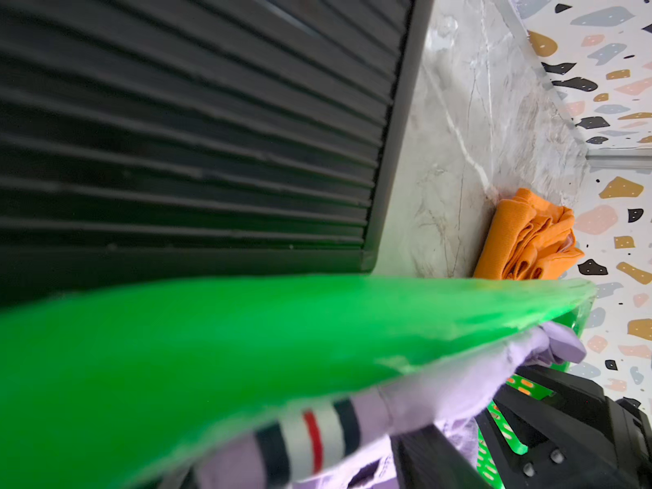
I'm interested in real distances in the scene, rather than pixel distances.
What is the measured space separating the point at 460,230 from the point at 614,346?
0.585 metres

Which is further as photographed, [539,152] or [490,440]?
[539,152]

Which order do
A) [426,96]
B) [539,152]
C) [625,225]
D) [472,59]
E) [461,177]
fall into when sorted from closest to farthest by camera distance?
[426,96]
[472,59]
[461,177]
[539,152]
[625,225]

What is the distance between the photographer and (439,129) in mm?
198

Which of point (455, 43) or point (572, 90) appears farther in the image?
point (572, 90)

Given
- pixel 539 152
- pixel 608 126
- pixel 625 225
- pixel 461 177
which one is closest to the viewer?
pixel 461 177

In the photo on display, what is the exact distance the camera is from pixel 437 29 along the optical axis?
17.0 centimetres

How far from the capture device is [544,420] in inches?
6.55

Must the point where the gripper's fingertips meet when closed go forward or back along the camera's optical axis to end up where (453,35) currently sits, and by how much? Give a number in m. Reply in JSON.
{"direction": "forward", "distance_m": 0.087}

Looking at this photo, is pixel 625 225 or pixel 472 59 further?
pixel 625 225

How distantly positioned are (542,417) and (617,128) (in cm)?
54.0

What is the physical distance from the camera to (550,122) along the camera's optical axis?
340mm

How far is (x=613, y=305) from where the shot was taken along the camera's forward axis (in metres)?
0.586

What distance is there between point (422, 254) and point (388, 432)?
6.93 inches

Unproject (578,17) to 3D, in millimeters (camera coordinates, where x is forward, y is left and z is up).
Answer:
(266, -221, 188)

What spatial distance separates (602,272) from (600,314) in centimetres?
8.0

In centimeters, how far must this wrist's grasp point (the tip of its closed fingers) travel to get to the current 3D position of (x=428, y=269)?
17.7

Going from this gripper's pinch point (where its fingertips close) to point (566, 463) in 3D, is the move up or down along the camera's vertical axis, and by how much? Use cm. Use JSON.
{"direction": "down", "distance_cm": 6.1}

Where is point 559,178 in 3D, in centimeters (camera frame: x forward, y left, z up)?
(43.0, -33.8, 9.0)

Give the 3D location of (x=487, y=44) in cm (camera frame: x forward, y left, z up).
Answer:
(21.1, -11.6, 13.5)

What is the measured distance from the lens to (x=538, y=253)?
34.0cm

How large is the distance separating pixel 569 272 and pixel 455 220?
1.843 feet

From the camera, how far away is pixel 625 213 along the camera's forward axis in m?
0.572

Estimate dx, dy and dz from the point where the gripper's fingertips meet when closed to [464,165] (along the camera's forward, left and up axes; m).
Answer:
(0.140, -0.120, 0.112)

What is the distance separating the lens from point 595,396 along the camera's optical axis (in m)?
0.191

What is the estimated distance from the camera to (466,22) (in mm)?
187

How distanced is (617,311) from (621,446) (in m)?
0.574
